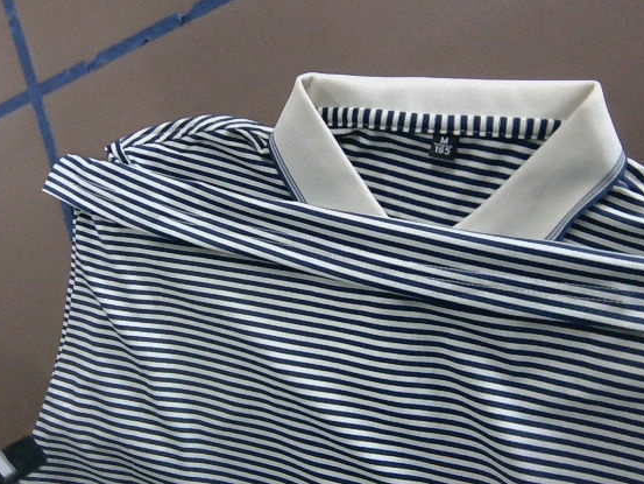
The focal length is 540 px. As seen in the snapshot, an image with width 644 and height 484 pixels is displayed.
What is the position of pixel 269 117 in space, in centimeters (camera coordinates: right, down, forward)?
(-3.2, -7.7, 33.2)

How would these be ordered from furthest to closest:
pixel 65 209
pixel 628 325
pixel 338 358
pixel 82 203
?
pixel 65 209, pixel 82 203, pixel 338 358, pixel 628 325

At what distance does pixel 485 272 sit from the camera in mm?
285

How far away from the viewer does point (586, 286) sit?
0.898 feet

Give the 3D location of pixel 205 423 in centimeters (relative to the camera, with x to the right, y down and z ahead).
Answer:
(-7.3, 11.4, 33.6)

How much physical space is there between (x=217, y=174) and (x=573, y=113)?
20.1 centimetres

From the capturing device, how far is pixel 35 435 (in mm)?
355

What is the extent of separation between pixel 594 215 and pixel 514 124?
0.06 m

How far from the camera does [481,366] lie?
295 millimetres

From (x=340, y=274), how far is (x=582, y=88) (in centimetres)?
15.8

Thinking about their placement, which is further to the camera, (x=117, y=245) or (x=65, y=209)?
(x=65, y=209)

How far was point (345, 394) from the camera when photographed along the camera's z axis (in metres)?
0.31

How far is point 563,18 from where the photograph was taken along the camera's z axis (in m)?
0.29

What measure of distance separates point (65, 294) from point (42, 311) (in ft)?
0.08

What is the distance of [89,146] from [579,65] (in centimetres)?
30.8

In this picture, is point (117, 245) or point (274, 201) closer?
point (274, 201)

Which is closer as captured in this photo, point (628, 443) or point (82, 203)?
point (628, 443)

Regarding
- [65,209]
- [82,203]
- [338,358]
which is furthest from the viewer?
[65,209]

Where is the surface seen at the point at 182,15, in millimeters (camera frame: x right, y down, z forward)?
(-90, -146, 347)

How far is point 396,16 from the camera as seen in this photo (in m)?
0.31

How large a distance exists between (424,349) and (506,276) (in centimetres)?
5.9

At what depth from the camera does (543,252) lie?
276 mm

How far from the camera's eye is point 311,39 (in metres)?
0.32
